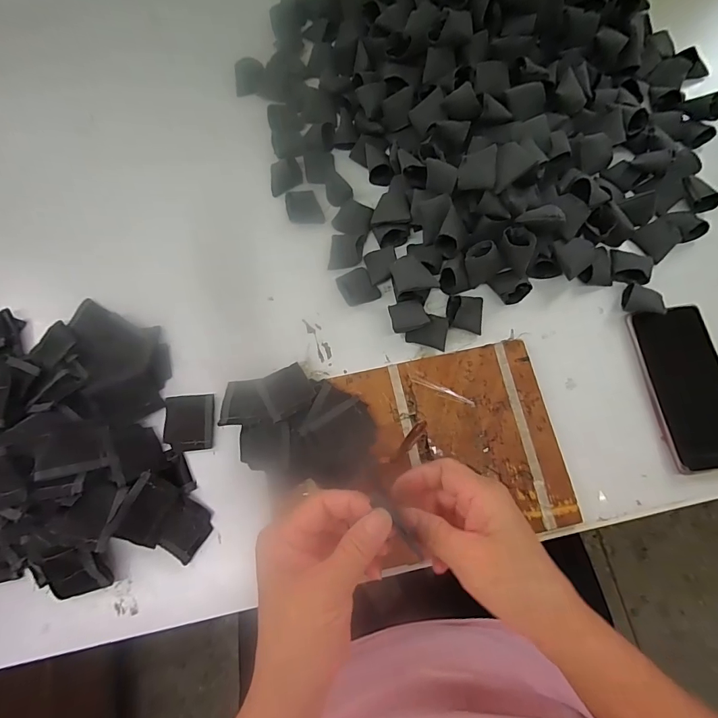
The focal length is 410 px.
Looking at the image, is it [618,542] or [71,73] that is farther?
[618,542]

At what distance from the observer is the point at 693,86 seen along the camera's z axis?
1.742 feet

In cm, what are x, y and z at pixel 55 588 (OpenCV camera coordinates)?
(-26.4, 20.0, 35.5)

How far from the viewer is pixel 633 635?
1.01 meters

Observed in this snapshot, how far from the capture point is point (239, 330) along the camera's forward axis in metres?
0.43

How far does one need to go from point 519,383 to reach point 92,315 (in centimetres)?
43.9

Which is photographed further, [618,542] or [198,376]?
[618,542]

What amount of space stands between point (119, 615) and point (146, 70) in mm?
633

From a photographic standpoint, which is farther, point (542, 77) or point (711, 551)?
point (711, 551)

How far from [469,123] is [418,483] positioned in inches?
14.66

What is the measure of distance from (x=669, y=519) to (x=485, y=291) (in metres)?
1.07

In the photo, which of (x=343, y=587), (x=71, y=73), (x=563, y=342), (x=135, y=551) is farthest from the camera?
(x=71, y=73)

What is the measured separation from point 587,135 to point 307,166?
1.022 feet

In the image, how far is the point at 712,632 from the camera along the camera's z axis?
101.0 centimetres

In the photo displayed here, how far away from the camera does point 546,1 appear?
1.566ft

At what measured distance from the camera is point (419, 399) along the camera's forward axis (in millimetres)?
396

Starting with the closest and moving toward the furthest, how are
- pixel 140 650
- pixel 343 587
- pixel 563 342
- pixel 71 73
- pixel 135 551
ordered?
pixel 343 587 → pixel 135 551 → pixel 563 342 → pixel 71 73 → pixel 140 650

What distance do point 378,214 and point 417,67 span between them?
188 mm

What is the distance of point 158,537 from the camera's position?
0.36 metres

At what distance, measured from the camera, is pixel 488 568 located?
0.23 m

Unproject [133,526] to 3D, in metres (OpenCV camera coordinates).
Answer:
(-0.194, 0.144, 0.350)

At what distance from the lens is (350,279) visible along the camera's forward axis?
17.29 inches

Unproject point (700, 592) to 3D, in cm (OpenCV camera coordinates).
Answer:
(86.8, 59.3, 103.6)
